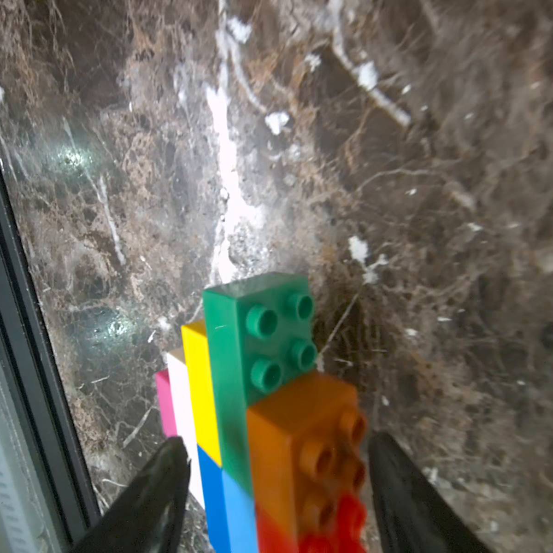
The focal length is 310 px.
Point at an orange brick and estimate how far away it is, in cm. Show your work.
Pixel: (307, 425)
Endpoints: (251, 462), (358, 451)
Apparent span = √((358 - 251)² + (462 - 451)²) = 108 px
True span ≈ 3.2 cm
Distance = focal length · true span / apparent span = 310 · 3.2 / 108 = 9.2 cm
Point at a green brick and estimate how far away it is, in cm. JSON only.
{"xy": [258, 312], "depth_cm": 9.1}
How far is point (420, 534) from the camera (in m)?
0.065
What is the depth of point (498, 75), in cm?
10.8
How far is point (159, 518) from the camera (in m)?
0.077
